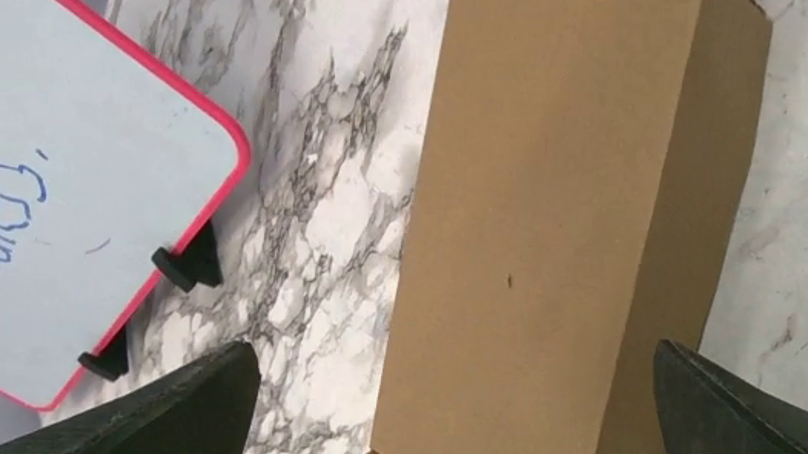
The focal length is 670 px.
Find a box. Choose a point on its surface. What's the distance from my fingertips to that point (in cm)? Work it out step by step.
Where the fingertips would meet: pixel (453, 356), depth: about 14.9 cm
Box: pixel (595, 111), depth: about 18.9 cm
Ahead = object depth - fingertip depth = 18.9 - 14.9 = 4.0 cm
Right of the fingertips: about 3.8 cm
Down from the fingertips: about -6.4 cm
Distance = sqrt(ahead^2 + right^2 + down^2) = sqrt(4.0^2 + 3.8^2 + (-6.4)^2) = 8.4 cm
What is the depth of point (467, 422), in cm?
21.9
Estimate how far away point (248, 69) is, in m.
0.407
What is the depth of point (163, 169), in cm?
36.3
